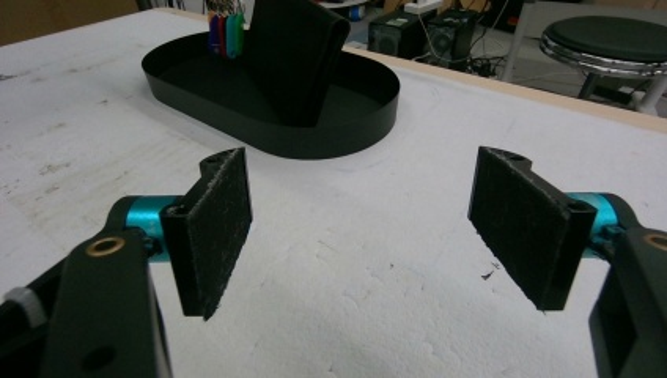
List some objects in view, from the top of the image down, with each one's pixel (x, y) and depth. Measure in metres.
- colorful key tag: [239, 19]; 0.388 m
- colorful key tag: [232, 21]; 0.382 m
- colorful key tag: [222, 22]; 0.385 m
- black speaker box: [397, 33]; 1.504 m
- black speaker box: [449, 37]; 1.559 m
- colorful key tag: [214, 37]; 0.396 m
- black round stool: [598, 46]; 0.779 m
- black oval tray: [361, 101]; 0.345 m

